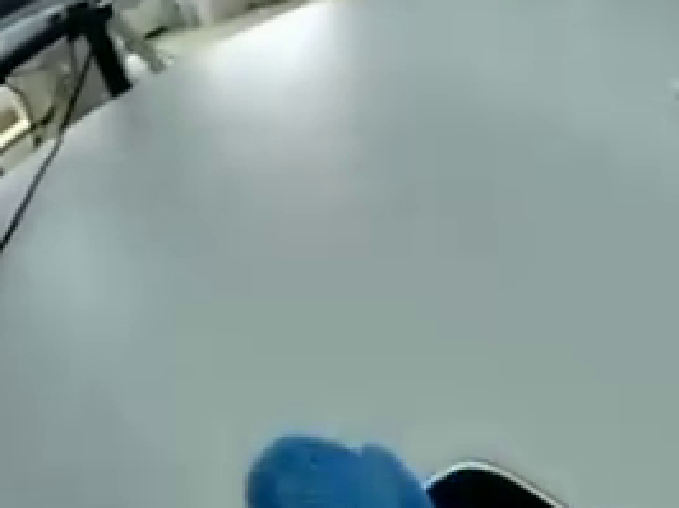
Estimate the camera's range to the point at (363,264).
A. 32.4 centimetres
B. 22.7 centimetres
B

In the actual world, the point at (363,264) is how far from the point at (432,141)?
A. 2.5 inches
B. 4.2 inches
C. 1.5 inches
B

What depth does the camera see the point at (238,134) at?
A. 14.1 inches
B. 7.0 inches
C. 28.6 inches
A

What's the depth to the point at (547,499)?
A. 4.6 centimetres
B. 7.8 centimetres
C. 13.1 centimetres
C

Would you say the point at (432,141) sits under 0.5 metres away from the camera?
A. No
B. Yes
B

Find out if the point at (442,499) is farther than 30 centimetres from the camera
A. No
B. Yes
A

